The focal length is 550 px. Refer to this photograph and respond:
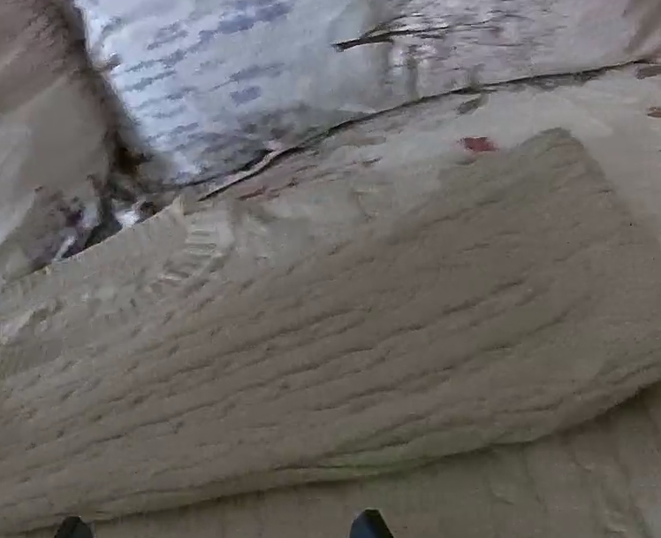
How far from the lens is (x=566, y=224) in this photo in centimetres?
21.0

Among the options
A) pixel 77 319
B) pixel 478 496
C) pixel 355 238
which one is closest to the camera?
pixel 478 496

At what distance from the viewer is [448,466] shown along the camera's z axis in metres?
0.15

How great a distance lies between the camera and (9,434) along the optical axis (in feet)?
0.74

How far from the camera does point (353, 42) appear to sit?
0.30 m

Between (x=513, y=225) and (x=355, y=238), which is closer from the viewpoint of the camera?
(x=513, y=225)

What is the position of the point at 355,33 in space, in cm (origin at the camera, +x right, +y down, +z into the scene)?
(1.9, -13.5, 29.3)

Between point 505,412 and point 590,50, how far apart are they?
261 millimetres

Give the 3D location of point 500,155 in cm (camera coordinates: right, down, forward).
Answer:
(8.4, -5.7, 25.5)

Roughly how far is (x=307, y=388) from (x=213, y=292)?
0.276 ft

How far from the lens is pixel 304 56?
29.9cm

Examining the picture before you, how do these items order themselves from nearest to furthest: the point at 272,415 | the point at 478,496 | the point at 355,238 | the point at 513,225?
the point at 478,496 < the point at 272,415 < the point at 513,225 < the point at 355,238

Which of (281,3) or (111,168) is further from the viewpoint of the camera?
(111,168)

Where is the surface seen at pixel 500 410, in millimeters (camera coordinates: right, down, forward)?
(54, 41, 159)

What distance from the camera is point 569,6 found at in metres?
0.28

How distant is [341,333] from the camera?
0.674ft

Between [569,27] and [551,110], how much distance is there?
0.190 feet

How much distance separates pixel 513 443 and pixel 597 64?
0.893 feet

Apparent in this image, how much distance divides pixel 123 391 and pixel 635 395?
7.95 inches

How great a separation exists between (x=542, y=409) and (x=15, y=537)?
0.21 meters

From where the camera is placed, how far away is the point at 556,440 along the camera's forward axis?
0.488 ft

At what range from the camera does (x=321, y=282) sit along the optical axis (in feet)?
0.76
